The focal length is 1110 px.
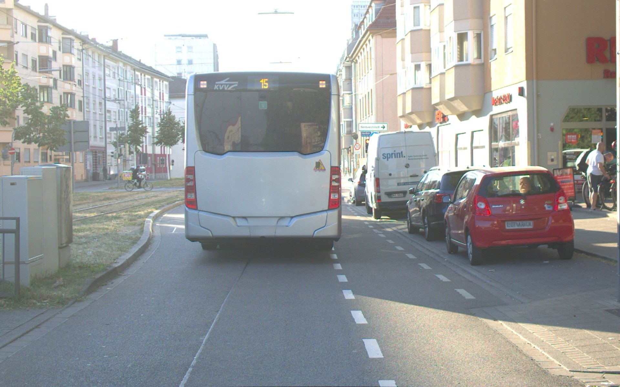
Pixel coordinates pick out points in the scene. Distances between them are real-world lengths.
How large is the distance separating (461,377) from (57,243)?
7322 mm

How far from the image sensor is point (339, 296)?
43.8 ft

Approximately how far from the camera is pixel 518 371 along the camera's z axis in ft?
27.5

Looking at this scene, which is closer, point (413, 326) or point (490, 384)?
point (490, 384)

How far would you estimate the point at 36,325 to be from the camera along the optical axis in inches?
416

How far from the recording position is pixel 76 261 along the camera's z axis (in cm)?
1528

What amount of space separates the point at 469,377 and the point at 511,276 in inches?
290

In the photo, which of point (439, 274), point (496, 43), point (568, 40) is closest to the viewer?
point (439, 274)

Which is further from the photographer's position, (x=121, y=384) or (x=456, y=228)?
(x=456, y=228)

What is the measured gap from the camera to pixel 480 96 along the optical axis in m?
41.0

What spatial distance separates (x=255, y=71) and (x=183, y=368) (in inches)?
372

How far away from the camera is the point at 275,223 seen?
56.9ft

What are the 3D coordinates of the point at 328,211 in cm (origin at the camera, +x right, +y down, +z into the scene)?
(32, 34, 1734)

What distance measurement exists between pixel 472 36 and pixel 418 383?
35.4 m

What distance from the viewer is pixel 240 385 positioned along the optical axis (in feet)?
25.5

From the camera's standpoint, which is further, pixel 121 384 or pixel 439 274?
pixel 439 274

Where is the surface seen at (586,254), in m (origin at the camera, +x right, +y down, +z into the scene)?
(4.47, 1.04, 17.76)

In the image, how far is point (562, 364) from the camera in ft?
28.3

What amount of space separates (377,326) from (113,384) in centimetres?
354

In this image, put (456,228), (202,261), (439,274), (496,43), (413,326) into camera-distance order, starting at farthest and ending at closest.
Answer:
(496,43) > (456,228) > (202,261) > (439,274) > (413,326)

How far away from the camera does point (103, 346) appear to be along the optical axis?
31.3ft

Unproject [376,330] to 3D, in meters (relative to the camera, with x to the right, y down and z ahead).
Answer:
(0.65, 1.33, 10.46)

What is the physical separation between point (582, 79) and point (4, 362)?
92.7ft
